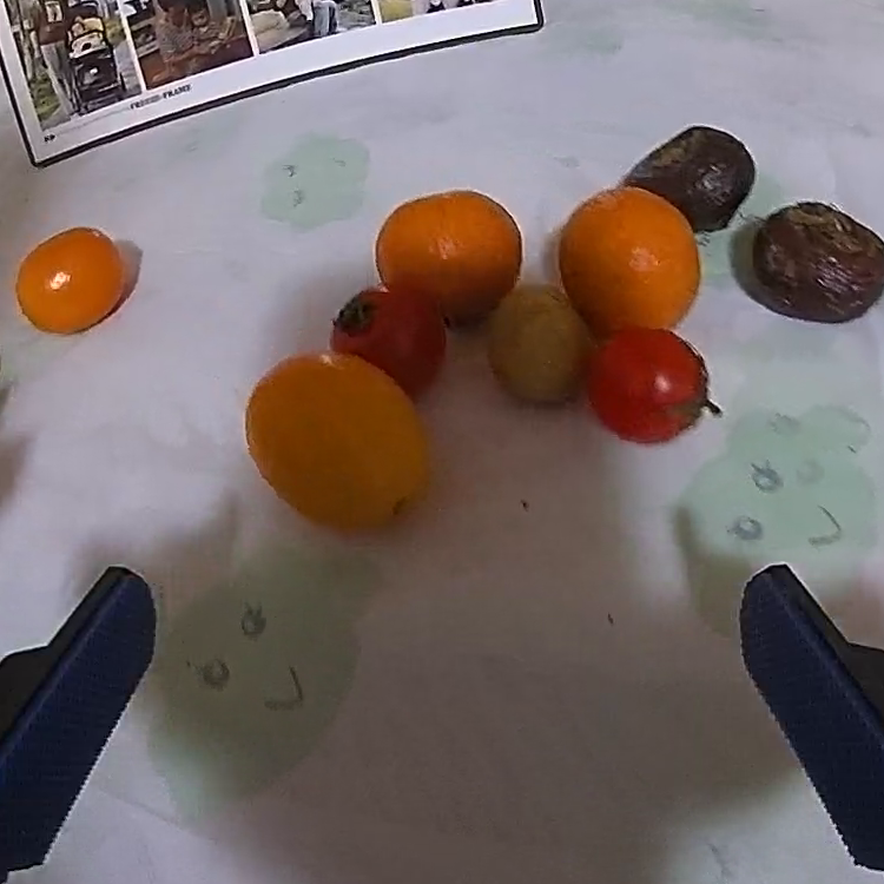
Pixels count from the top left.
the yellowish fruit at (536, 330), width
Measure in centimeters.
2.5 centimetres
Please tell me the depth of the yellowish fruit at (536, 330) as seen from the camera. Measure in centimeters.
16.9 centimetres
